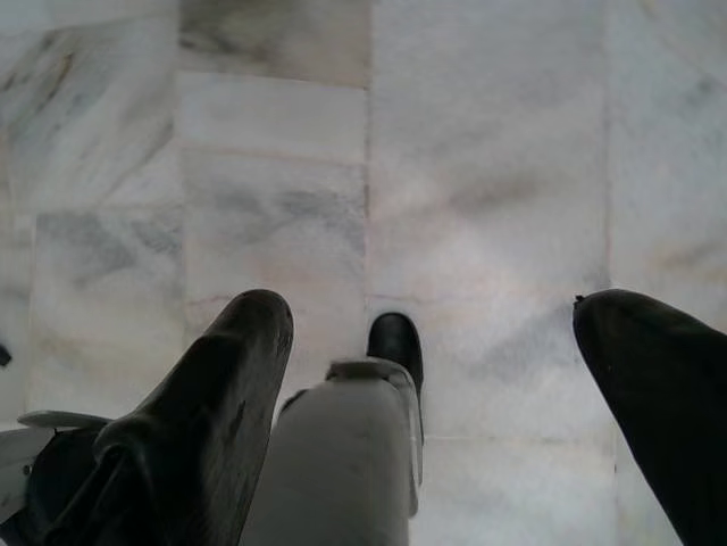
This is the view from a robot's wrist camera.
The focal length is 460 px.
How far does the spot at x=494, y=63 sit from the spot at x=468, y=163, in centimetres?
14.8
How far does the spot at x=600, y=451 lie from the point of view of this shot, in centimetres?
59.4
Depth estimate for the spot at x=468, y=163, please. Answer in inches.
24.9
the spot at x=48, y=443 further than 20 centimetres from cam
Yes
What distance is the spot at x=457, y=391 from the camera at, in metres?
0.619
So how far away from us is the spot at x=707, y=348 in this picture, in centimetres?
6.8
